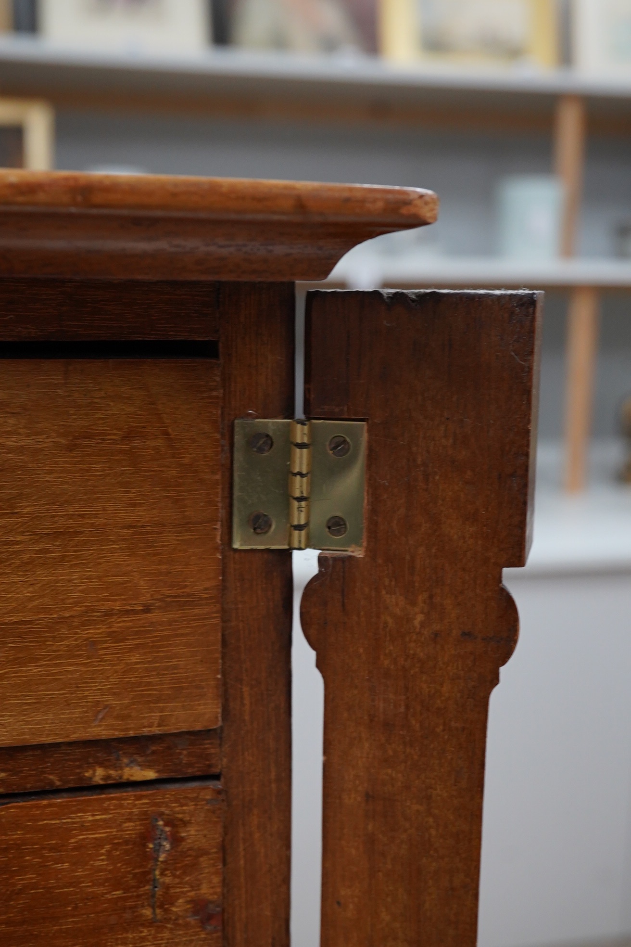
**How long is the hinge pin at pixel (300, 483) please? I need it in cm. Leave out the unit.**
3.8

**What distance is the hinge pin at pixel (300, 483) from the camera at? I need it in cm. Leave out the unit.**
39.6

